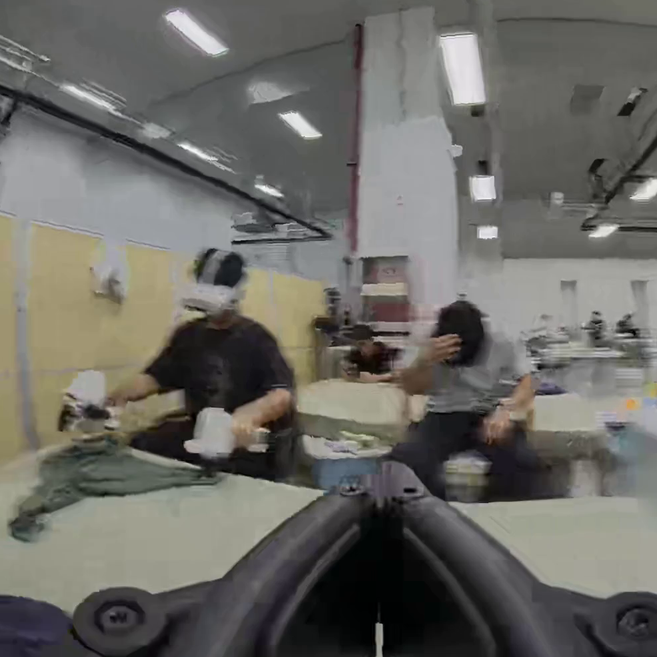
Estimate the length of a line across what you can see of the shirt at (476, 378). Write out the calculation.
Actual span ≈ 45.1 cm
Opposite edges: (428, 406), (521, 353)
Span in pixels = √((521 - 428)² + (406 - 353)²) = 107 px
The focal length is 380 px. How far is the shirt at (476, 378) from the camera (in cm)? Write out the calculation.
Distance from the camera = focal length × actual span / span in pixels = 380 × 45.1 / 107 = 160.2 cm
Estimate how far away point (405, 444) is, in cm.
133.9
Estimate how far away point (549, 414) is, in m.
1.900
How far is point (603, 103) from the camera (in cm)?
609.2
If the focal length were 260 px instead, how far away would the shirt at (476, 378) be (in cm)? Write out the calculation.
Distance from the camera = focal length × actual span / span in pixels = 260 × 45.1 / 107 = 109.6 cm
